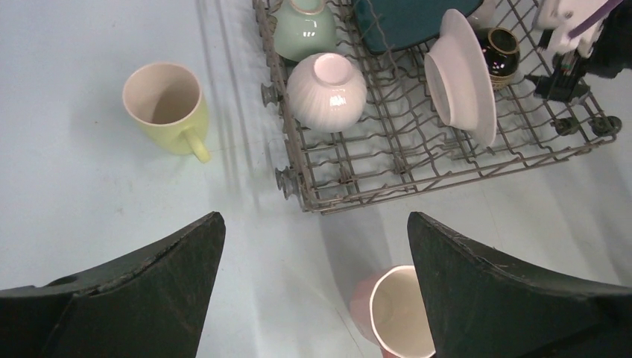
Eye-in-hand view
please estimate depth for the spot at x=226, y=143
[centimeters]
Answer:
44.4 centimeters
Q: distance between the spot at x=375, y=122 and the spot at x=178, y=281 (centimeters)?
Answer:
43.1 centimeters
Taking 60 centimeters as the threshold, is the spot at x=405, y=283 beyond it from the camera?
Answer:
No
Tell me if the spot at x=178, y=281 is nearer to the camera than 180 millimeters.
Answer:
Yes
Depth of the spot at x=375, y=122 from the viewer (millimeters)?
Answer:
493 millimeters
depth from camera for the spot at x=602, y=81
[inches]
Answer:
23.9 inches
